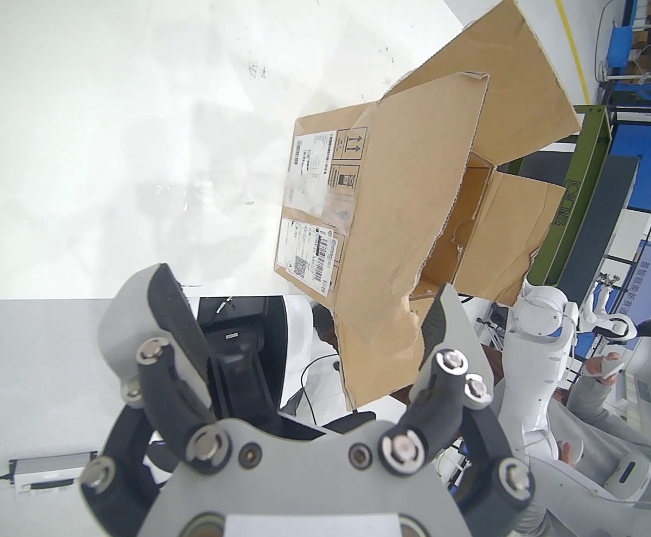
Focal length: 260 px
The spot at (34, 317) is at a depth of 67.7 centimetres.
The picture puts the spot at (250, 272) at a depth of 41.3 centimetres.
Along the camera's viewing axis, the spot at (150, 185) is 28.7 centimetres out.
